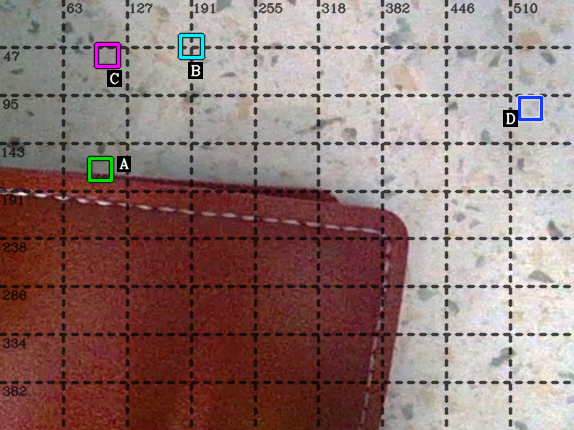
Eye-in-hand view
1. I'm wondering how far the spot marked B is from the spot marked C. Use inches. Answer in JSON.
{"estimate_in": 0.5}
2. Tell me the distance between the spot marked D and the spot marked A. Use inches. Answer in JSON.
{"estimate_in": 2.7}
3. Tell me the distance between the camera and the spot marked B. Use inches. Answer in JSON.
{"estimate_in": 3.8}
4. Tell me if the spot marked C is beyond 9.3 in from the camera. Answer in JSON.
{"estimate": false}
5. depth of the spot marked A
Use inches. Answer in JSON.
{"estimate_in": 3.8}
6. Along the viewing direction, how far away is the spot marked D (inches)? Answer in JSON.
{"estimate_in": 4.0}
